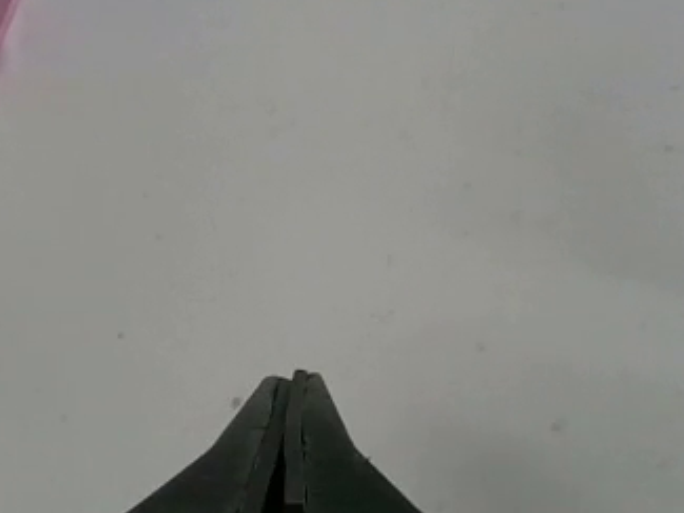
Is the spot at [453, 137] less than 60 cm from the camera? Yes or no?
Yes
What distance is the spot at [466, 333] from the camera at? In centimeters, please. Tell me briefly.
Roughly 27.5 cm.
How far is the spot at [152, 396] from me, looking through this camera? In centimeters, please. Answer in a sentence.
The spot at [152, 396] sits about 35.4 cm away.
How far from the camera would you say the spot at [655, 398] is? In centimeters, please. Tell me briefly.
Roughly 24.3 cm.
